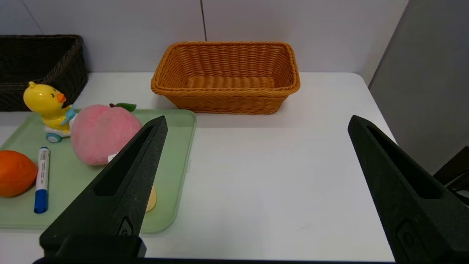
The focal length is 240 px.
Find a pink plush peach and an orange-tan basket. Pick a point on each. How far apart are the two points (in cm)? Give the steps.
Pink plush peach: at (106, 125), depth ≈ 39.4 cm
Orange-tan basket: at (217, 77), depth ≈ 60.7 cm
Offset in the image plane ≈ 21.2 cm
Depth offset = 60.7 − 39.4 = 21.3 cm
Total distance = √(offset in the image plane² + depth offset²) = √(21.2² + 21.3²) = 30.1 cm
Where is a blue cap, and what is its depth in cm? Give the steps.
Pixel: (41, 193)
Edges: (40, 189), (40, 213)
Size in pixels = 213 − 189 = 24 px
Real size ≈ 3.9 cm
Depth = focal length × real size ÷ size in pixels = 240 × 3.9 ÷ 24 = 39.0 cm
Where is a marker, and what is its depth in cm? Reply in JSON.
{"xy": [44, 152], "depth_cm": 44.9}
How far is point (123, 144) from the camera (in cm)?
40.0
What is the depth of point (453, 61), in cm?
69.4
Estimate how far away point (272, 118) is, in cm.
51.5
